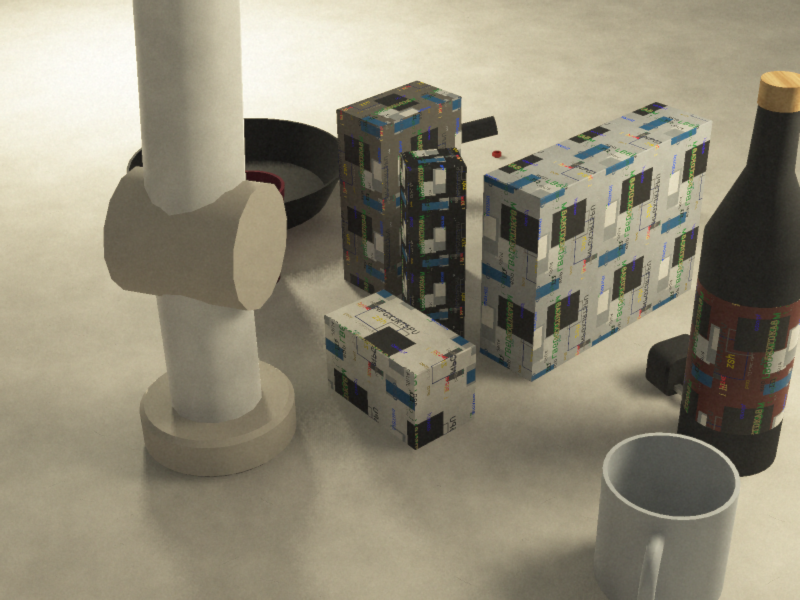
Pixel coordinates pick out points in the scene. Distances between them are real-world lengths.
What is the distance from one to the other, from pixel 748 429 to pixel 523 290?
0.210 meters

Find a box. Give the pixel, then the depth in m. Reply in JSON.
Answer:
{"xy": [434, 234], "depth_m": 0.958}

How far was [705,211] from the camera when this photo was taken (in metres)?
1.261

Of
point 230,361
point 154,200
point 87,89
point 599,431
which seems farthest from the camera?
point 87,89

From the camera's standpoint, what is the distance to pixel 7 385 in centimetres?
100.7

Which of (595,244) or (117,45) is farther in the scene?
(117,45)

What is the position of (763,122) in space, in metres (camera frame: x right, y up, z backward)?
(0.238, 0.116, -0.772)

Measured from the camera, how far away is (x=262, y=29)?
180.0 centimetres

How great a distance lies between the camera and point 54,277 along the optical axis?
1.164 meters

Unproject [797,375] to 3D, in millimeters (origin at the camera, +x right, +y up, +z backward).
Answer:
(337, -64, -1000)

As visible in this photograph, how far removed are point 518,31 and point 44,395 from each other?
3.391 ft

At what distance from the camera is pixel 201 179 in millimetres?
803

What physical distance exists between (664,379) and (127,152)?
0.748m

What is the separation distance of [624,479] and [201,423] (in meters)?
0.320

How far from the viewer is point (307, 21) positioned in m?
1.830

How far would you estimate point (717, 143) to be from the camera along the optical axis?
1.411 metres

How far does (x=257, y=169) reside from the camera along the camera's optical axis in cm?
136.1

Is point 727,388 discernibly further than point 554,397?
No
